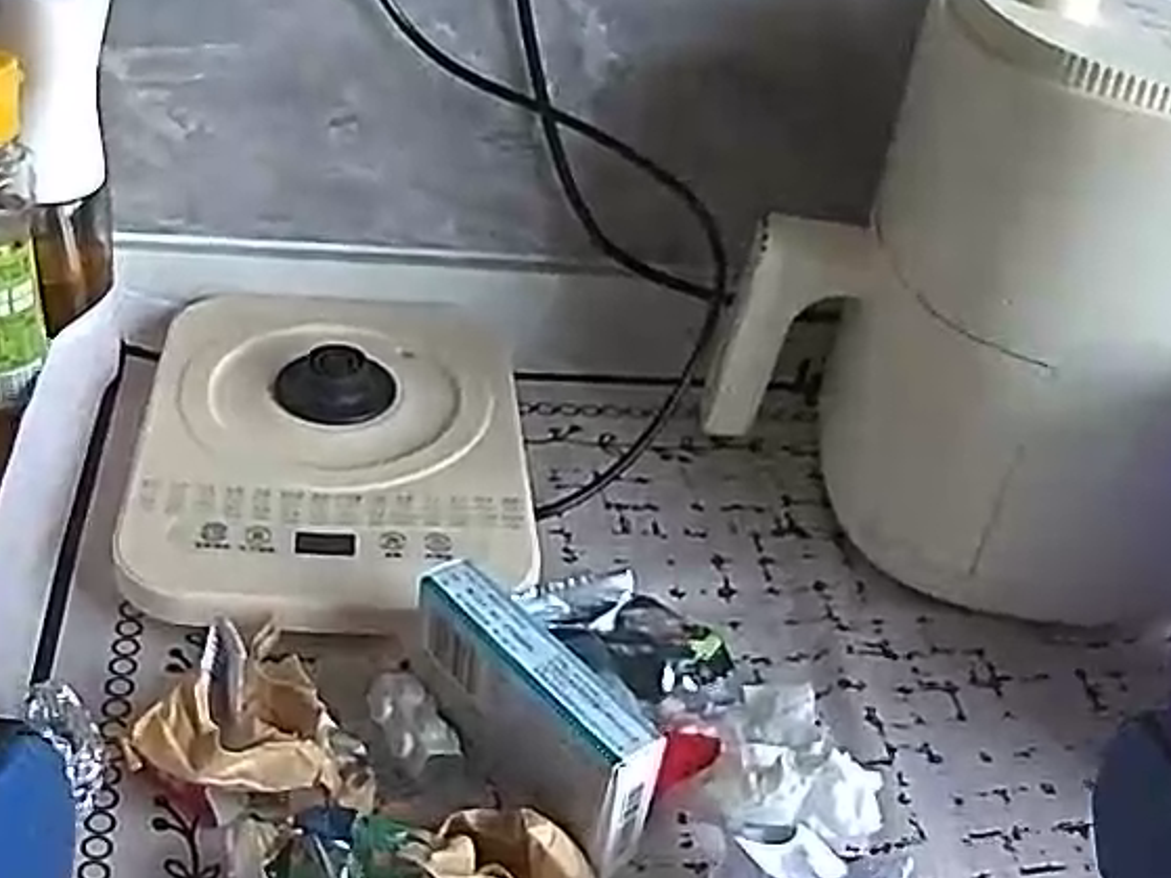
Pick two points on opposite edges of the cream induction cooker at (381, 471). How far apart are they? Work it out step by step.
Physical size ≈ 17.1 cm
Endpoints: (132, 461), (529, 478)
Size in pixels = sqrt((529 - 132)^2 + (478 - 461)^2) = 397 px
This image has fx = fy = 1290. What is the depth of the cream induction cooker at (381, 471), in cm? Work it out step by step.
Depth = focal length * physical size / size in pixels = 1290 * 17.1 / 397 = 55.6 cm
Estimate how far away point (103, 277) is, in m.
0.582
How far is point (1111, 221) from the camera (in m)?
0.446
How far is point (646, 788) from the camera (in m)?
0.399
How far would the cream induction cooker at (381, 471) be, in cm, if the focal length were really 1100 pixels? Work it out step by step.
Depth = focal length * physical size / size in pixels = 1100 * 17.1 / 397 = 47.4 cm
